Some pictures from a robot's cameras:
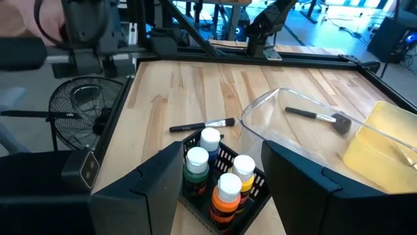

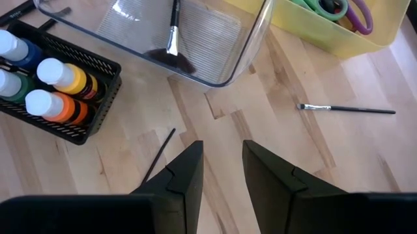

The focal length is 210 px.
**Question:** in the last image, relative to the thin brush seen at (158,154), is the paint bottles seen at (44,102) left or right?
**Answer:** left

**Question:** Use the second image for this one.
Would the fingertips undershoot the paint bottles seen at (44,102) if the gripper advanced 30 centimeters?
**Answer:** nope

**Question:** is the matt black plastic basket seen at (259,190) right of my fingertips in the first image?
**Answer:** yep

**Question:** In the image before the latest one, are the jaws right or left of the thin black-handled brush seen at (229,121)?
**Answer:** left

